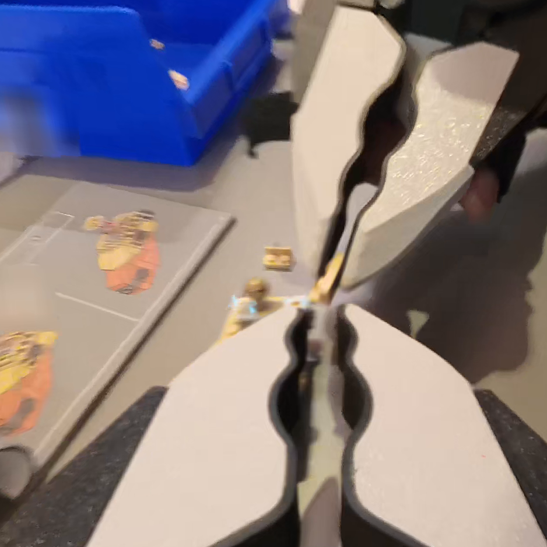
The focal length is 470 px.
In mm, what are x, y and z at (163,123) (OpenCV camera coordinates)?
(-70, -94, 341)

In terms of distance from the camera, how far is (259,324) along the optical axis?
0.115 m

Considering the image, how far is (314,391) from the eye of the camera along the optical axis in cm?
21.9

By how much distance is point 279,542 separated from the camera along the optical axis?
0.065 metres

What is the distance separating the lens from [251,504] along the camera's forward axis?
0.067m

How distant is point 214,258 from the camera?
29.6 centimetres

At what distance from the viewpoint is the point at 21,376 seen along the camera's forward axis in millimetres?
247

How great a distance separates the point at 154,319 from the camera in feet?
0.855

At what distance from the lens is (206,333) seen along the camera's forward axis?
25.4cm

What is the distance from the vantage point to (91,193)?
35.5 centimetres

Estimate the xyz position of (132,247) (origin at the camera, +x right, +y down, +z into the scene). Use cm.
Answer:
(-8.5, -1.2, 30.8)
